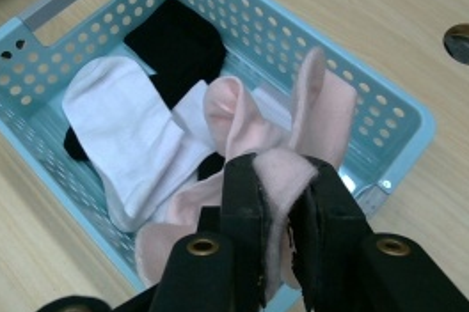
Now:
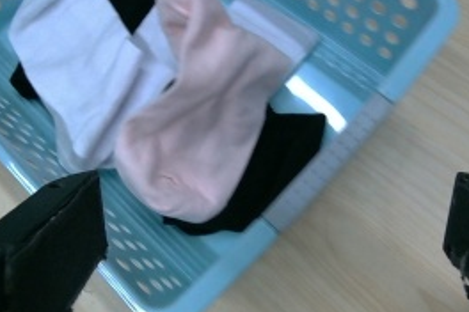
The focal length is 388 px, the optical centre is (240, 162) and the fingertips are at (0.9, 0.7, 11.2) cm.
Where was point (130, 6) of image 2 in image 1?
[170, 88]
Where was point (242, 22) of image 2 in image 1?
[263, 107]
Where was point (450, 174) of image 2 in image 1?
[429, 242]
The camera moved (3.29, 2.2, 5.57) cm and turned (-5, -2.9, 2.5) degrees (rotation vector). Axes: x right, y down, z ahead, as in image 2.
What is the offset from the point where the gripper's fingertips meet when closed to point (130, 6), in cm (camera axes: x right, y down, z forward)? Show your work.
Match in image 1: (170, 88)
Lens distortion: small
Corrected for the turn = (170, 88) rotated by (5, 2.9, -2.5) degrees = (185, 56)
Disparity in x = 185 − 130 = 55 px
Pixels from centre = 185 − 240 = -55 px
Depth = (focal length × move right − pixels from centre × move ahead) / disparity = (388 × 3.29 − (-55) × 5.57) / 55 = (1276.52 − (-306.35)) / 55 = 1582.87 / 55 = 28.8 cm
Right of the camera ≈ -8.3 cm
Down from the camera ≈ -11.8 cm
From the fingertips = (right, down, depth) − fingertips = (-8.3, -11.8, 28.8) − (0.9, 0.7, 11.2) = (-9.2, -12.5, 17.6) cm
Is that point where the fingertips would close? no
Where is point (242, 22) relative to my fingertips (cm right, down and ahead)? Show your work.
Match in image 1: (263, 107)
Lens distortion: small
Corrected for the turn = (263, 107) rotated by (5, 2.9, -2.5) degrees = (280, 70)
Disparity in y = 70 − 22 = 48 px
Pixels from centre = 70 − 162 = -92 px
Depth = (focal length × move down − pixels from centre × move ahead) / disparity = (388 × 2.2 − (-92) × 5.57) / 48 = (853.6 − (-512.44)) / 48 = 1366.04 / 48 = 28.5 cm
Right of the camera = (x − centre x) × depth / focal length = (242 − 240) × 28.5 / 388 = 0.1 cm
Down from the camera = (y − centre y) × depth / focal length = (22 − 162) × 28.5 / 388 = -10.3 cm
From the fingertips = (right, down, depth) − fingertips = (0.1, -10.3, 28.5) − (0.9, 0.7, 11.2) = (-0.8, -11.0, 17.3) cm
Is that point where the fingertips would close? no
